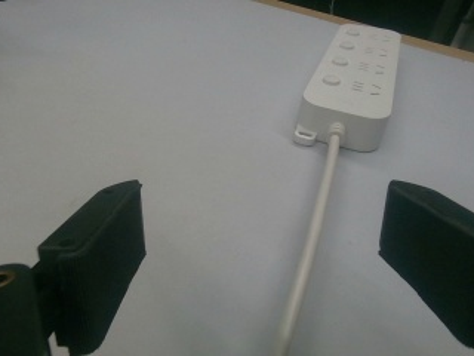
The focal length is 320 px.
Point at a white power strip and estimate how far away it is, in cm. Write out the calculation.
Position in the image: (350, 91)
Opposite edges: (311, 79), (392, 98)
Span in pixels = √((392 - 311)² + (98 - 79)²) = 83 px
Actual span ≈ 6.4 cm
Distance = focal length · actual span / span in pixels = 320 · 6.4 / 83 = 24.7 cm
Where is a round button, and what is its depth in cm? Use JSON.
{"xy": [329, 79], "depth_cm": 26.6}
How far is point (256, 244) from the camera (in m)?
0.185
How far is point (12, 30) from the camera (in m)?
0.421
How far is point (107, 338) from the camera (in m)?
0.144
